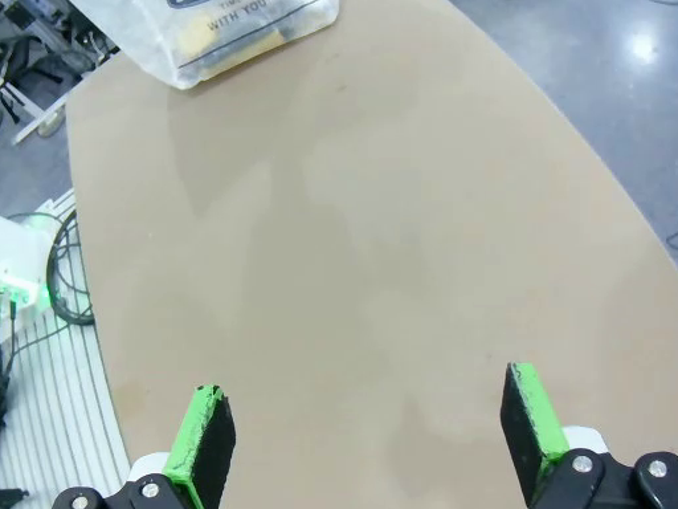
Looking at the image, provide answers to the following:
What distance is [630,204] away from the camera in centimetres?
41.7

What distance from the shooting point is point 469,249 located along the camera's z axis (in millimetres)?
450

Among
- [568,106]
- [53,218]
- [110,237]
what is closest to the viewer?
[110,237]

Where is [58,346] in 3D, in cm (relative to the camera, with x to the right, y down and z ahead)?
(-48.1, 15.5, 72.0)

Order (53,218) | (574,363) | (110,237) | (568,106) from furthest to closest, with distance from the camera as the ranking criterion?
1. (568,106)
2. (53,218)
3. (110,237)
4. (574,363)

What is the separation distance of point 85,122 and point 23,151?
6.278ft

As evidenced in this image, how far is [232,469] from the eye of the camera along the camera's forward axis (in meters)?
0.434

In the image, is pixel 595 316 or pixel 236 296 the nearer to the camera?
pixel 595 316

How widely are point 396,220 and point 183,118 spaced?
1.127ft

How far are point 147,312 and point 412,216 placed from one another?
1.042ft

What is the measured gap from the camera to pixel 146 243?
0.563 metres

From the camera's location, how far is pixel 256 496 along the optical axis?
41.8 cm

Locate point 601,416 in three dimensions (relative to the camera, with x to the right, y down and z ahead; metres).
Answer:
(0.232, 0.139, 0.362)

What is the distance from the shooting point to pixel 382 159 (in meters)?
0.511

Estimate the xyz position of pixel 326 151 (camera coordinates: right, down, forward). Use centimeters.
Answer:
(-1.4, -11.6, 53.5)

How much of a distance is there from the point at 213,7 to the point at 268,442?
512mm

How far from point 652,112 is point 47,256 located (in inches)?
70.40

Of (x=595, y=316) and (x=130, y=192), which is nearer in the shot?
(x=595, y=316)

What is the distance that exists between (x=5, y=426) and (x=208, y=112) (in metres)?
0.683

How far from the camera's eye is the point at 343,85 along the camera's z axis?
1.848 ft

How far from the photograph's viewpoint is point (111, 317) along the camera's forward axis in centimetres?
53.9

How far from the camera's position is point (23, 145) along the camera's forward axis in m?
2.139
